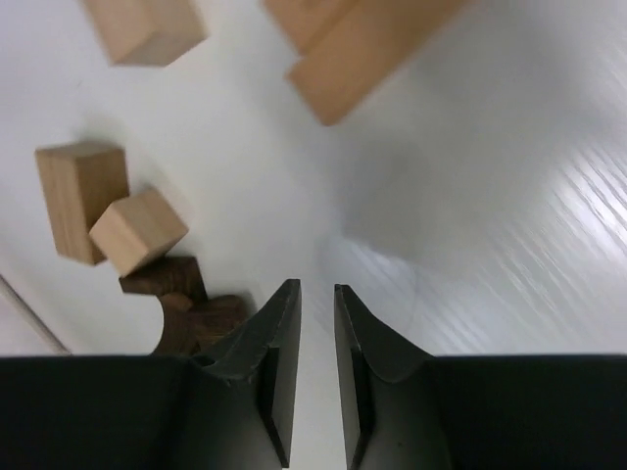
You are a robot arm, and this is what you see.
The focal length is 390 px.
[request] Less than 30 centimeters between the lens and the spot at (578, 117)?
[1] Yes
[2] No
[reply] [1] Yes
